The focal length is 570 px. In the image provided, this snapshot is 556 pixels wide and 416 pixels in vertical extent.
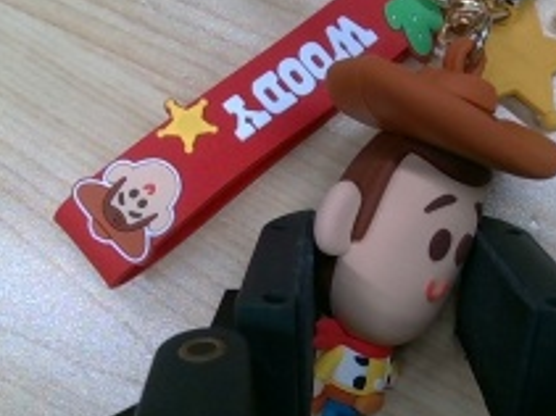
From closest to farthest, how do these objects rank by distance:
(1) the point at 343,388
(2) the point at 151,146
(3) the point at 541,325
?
(3) the point at 541,325
(1) the point at 343,388
(2) the point at 151,146

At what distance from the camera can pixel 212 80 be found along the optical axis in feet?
0.382

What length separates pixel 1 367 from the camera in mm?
116

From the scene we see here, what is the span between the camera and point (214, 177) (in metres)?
0.107

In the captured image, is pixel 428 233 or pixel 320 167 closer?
pixel 428 233

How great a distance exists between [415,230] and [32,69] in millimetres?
84

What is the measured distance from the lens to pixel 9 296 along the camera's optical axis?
117mm

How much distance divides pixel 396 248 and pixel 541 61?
0.179 feet

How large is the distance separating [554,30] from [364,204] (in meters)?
0.060

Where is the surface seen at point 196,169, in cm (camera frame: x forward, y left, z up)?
(10.7, 1.4, 0.7)

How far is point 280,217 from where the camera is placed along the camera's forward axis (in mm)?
112

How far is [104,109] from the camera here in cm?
11.9

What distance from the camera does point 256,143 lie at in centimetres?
10.8

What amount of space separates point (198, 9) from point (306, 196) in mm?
43

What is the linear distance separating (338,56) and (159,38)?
36 millimetres

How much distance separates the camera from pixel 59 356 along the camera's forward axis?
115 mm

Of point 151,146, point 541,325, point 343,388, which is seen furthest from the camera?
point 151,146

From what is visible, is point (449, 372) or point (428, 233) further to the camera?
point (449, 372)

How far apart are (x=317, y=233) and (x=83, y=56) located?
0.212 ft

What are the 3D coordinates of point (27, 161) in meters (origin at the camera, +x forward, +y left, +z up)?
(0.119, 0.049, 0.009)

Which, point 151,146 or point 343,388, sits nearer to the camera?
point 343,388

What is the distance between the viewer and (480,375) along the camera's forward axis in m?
0.082

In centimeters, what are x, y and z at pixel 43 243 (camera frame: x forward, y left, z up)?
(11.7, 4.5, -0.7)
